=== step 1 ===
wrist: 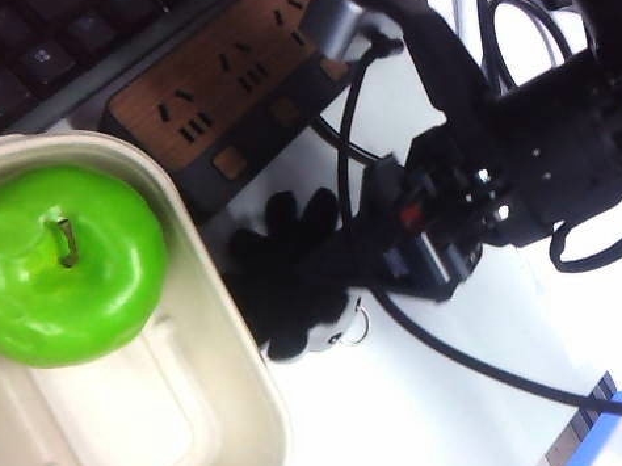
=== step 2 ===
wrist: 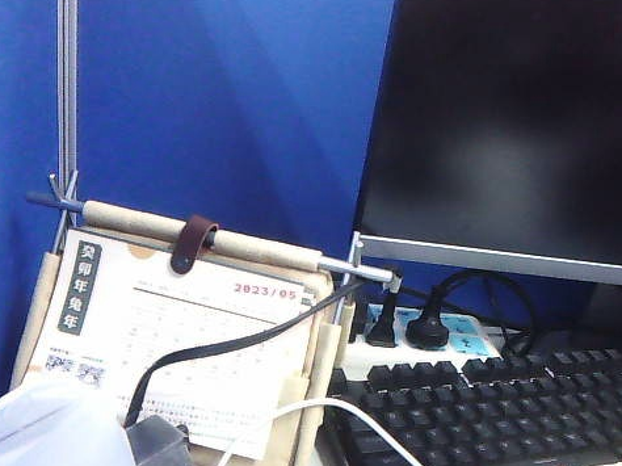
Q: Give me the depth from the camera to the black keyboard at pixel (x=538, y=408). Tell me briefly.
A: Approximately 43.7 centimetres.
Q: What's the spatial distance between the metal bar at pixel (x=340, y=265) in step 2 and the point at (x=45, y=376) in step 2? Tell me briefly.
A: I get 18.4 centimetres.
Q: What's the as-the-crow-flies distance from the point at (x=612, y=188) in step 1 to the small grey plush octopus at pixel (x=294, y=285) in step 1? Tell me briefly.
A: I get 14.6 centimetres.
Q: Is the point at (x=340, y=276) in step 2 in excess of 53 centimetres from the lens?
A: no
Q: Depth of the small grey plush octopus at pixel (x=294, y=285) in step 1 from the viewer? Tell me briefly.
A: Around 28.8 centimetres.
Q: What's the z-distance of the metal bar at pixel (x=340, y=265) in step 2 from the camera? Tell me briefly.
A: 37.2 centimetres.
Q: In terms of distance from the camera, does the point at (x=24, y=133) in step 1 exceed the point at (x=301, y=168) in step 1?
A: no
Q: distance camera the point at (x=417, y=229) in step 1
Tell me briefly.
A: Roughly 20.5 centimetres.
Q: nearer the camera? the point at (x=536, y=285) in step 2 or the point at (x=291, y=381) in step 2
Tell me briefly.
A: The point at (x=291, y=381) in step 2 is in front.
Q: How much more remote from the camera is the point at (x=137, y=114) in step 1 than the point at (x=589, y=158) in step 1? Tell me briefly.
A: By about 7.6 centimetres.
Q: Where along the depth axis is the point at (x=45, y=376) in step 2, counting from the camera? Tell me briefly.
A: It's 35.5 centimetres away.
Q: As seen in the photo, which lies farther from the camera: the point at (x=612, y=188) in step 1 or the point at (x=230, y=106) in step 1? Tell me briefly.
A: the point at (x=230, y=106) in step 1
